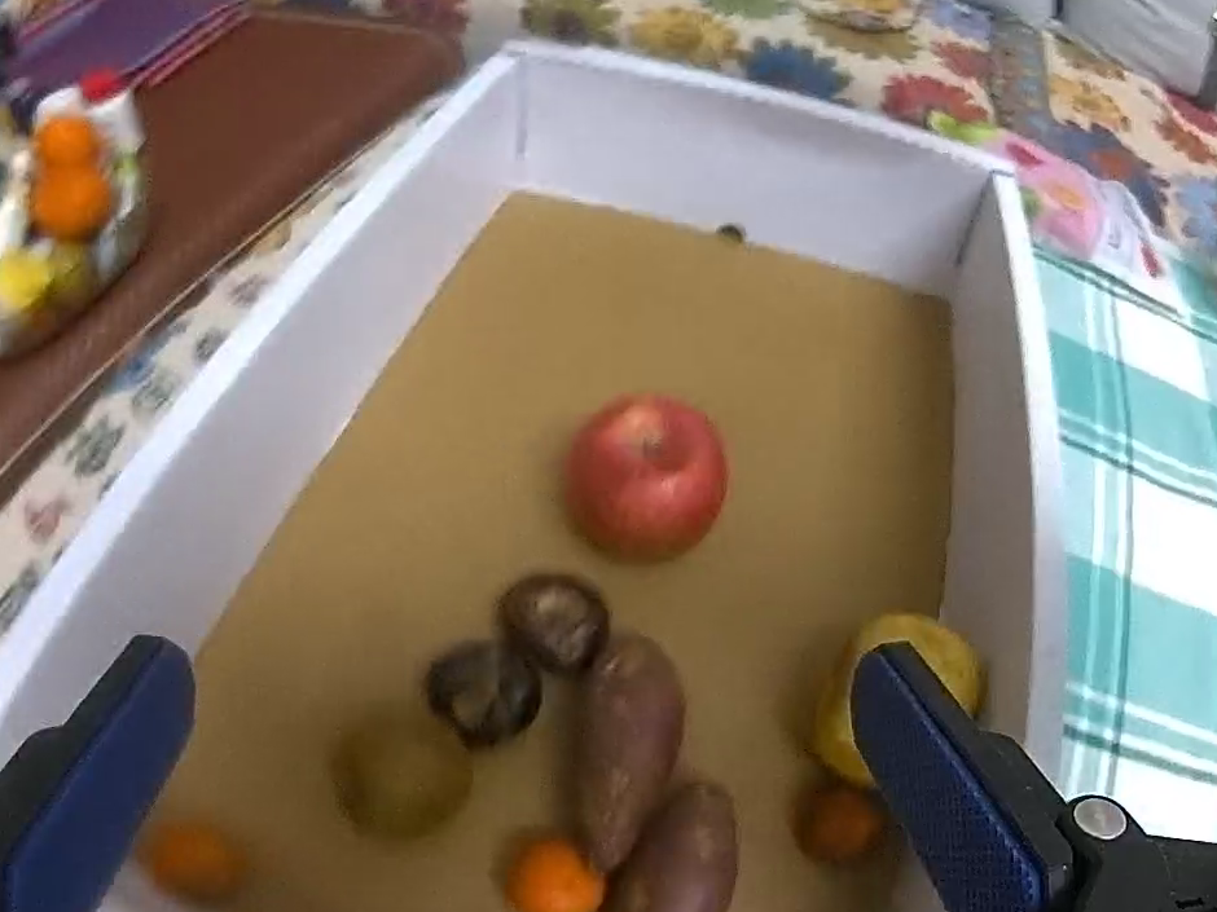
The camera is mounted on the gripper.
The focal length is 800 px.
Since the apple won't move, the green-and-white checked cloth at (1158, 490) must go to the left in the image to meet it.
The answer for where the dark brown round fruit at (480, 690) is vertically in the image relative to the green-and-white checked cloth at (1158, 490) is down.
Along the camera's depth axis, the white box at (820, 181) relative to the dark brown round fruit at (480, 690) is farther.
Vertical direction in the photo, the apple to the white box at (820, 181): up.
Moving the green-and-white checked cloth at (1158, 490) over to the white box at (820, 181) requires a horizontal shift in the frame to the left.
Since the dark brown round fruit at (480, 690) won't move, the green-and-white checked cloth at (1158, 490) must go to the left in the image to meet it.
